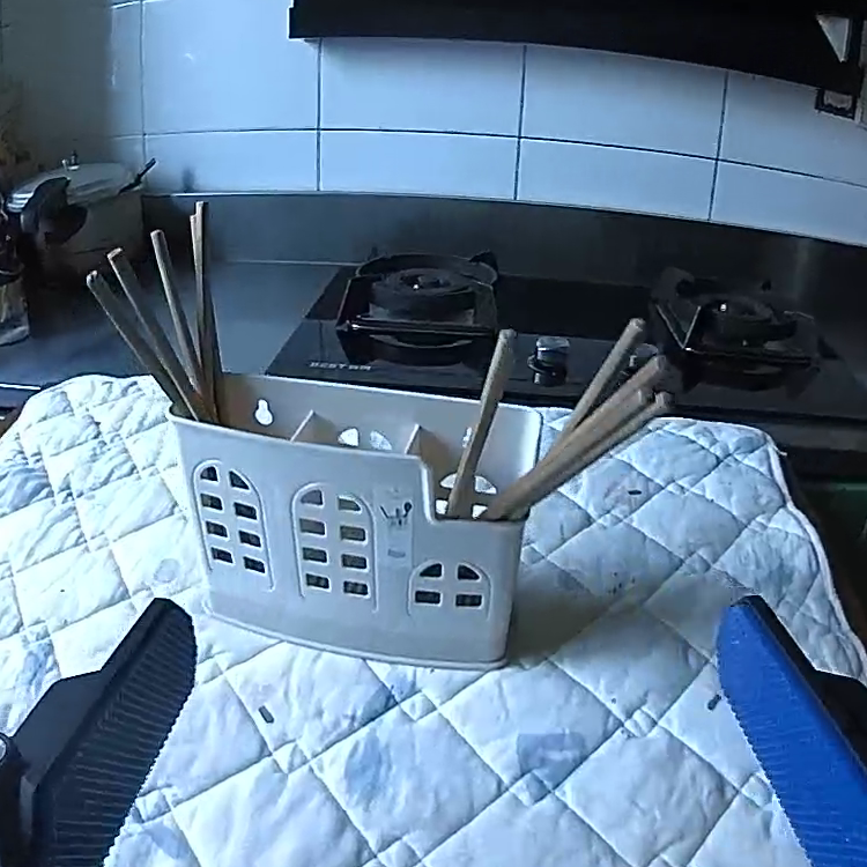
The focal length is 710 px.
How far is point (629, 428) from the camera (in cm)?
27.2
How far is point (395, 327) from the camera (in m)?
0.89
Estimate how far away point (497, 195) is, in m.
1.13
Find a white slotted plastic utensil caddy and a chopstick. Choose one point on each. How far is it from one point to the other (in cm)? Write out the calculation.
White slotted plastic utensil caddy: at (321, 490), depth ≈ 34.9 cm
Chopstick: at (462, 480), depth ≈ 35.1 cm
Difference in the image plane ≈ 7.0 cm
Depth difference = 35.1 − 34.9 = 0.2 cm
Distance = √(difference in the image plane² + depth difference²) = √(7.0² + 0.2²) = 7.0 cm
